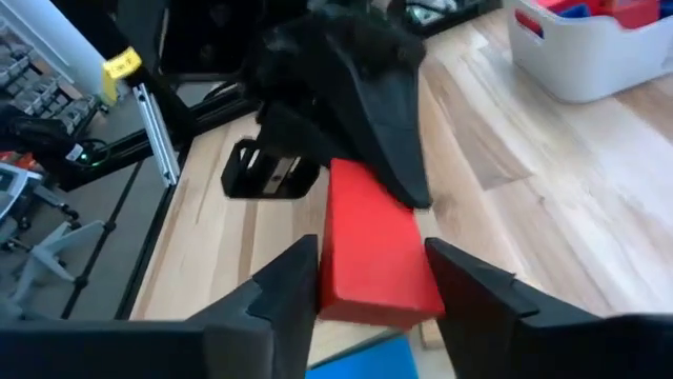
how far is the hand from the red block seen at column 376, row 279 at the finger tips Approx. 2.2 centimetres.
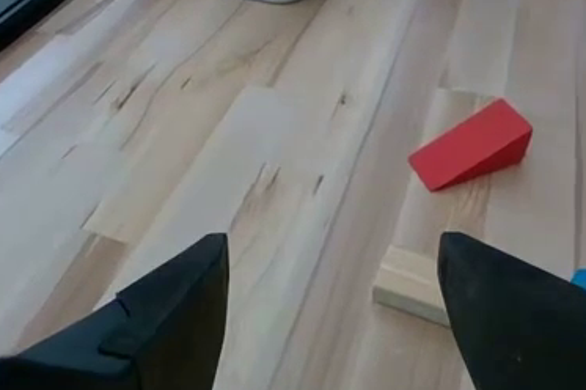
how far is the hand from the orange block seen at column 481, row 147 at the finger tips Approx. 20.4 centimetres.
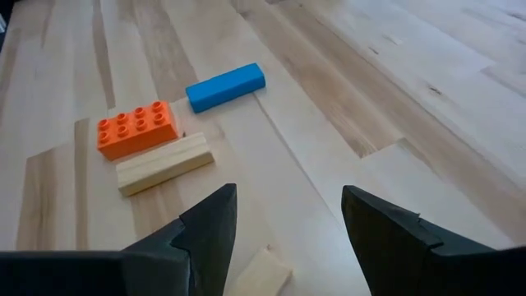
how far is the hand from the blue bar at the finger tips Approx. 17.3 centimetres.
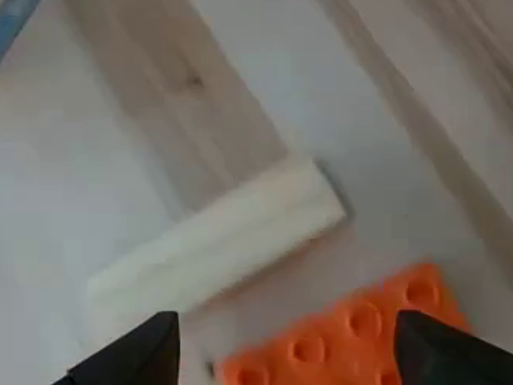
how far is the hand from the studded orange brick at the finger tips Approx. 2.8 centimetres.
